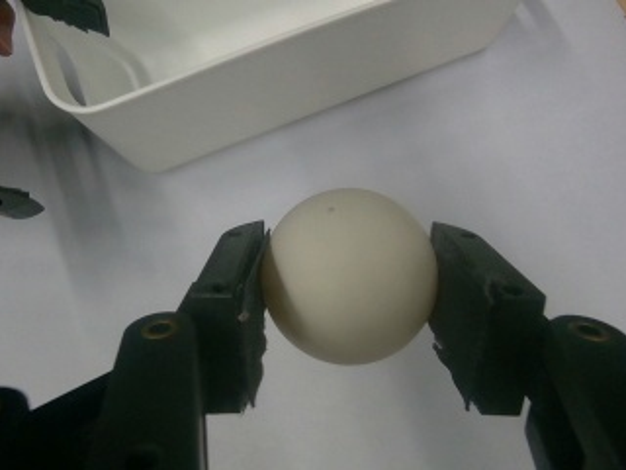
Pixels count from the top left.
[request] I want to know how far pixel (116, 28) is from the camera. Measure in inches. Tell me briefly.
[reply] The distance from the camera to pixel (116, 28) is 10.3 in.
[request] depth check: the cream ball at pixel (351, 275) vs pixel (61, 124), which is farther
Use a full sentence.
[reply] Of the cream ball at pixel (351, 275) and pixel (61, 124), the one with the larger depth is pixel (61, 124).
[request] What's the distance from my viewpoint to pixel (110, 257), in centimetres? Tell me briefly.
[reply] In camera coordinates, pixel (110, 257) has a depth of 26.7 cm.
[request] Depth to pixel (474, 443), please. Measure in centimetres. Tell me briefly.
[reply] Looking through the camera, pixel (474, 443) is about 24.5 cm away.
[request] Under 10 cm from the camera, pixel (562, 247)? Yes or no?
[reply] no
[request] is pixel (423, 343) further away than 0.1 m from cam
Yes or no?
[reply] yes
